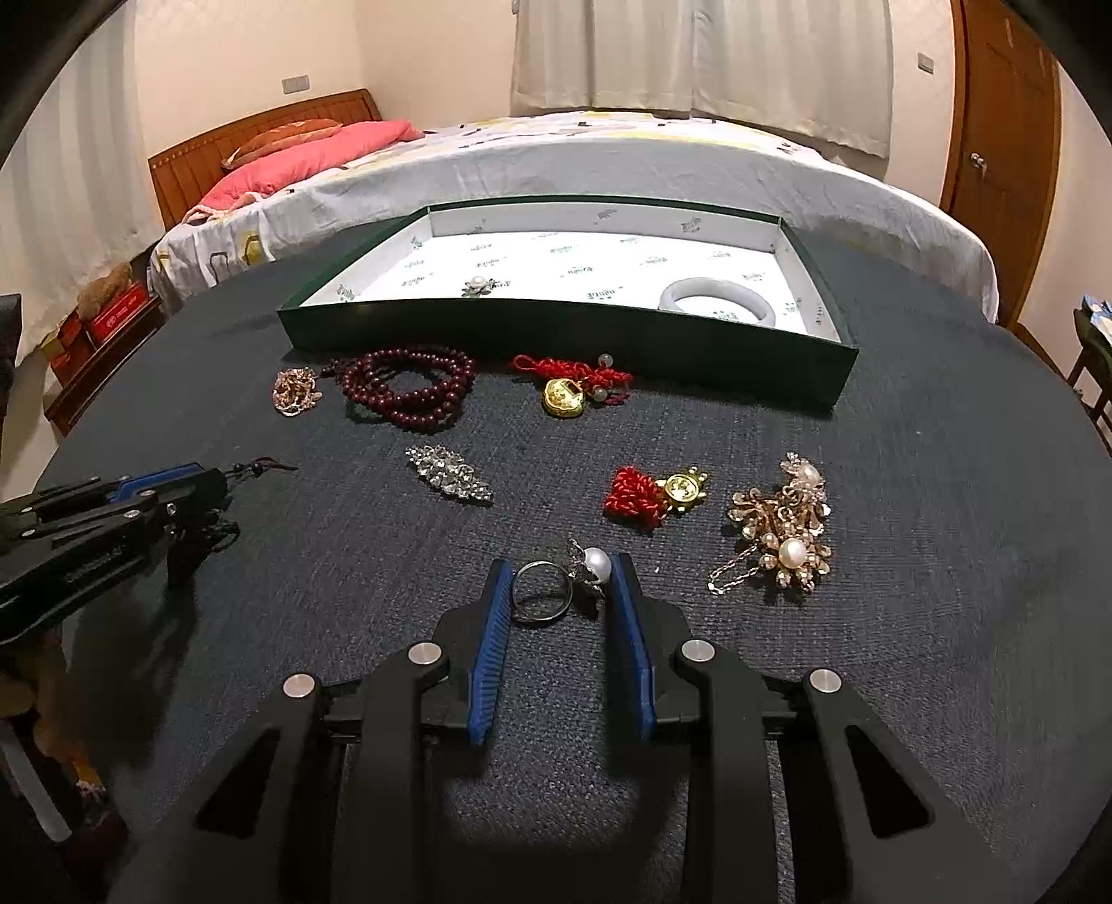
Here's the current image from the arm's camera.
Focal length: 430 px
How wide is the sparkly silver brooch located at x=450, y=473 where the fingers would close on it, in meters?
I'd put it at 0.016 meters.
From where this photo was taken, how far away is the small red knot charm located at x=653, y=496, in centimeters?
The depth is 13.8 centimeters.
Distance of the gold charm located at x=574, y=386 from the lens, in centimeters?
I'd estimate 18.3 centimeters.
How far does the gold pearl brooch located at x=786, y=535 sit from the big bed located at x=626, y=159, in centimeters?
Somewhere around 53.7 centimeters.
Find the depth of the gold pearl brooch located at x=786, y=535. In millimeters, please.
Roughly 121 millimeters from the viewpoint.
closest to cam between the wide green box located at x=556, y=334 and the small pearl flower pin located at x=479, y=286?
The wide green box.
